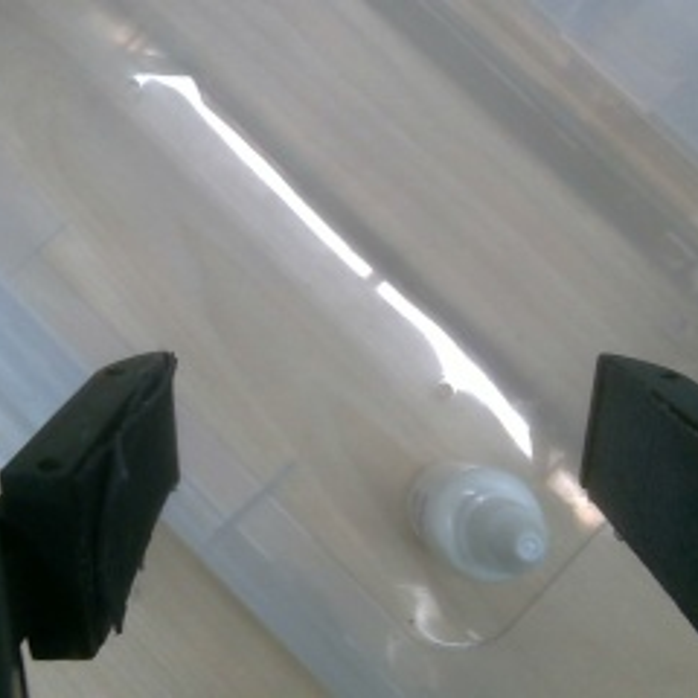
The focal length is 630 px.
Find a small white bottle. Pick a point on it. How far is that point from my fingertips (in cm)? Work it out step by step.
Where the fingertips would meet: at (371, 397), depth ≈ 11.2 cm
Small white bottle: at (475, 510), depth ≈ 21.8 cm
Ahead = object depth − fingertip depth = 21.8 − 11.2 = 10.6 cm
Right of the fingertips ≈ 4.5 cm
Down from the fingertips ≈ 4.7 cm
Straight-line distance = √(ahead² + right² + down²) = √(10.6² + 4.5² + 4.7²) = 12.4 cm
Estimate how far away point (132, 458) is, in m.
0.082
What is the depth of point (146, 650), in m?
0.213
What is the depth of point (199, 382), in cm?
22.3
